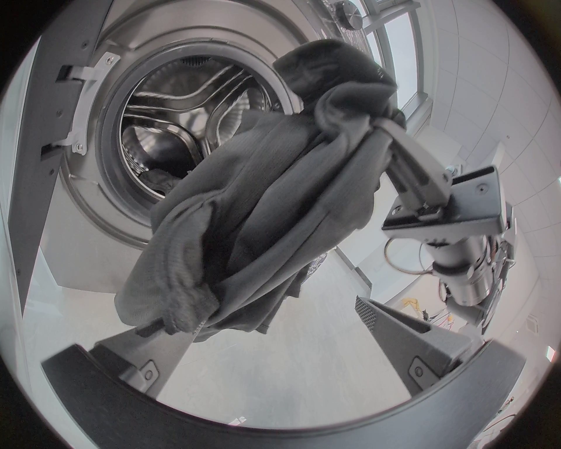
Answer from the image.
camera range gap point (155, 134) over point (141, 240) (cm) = 9.1
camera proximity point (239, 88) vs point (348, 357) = point (239, 88)
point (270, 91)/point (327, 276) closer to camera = point (270, 91)
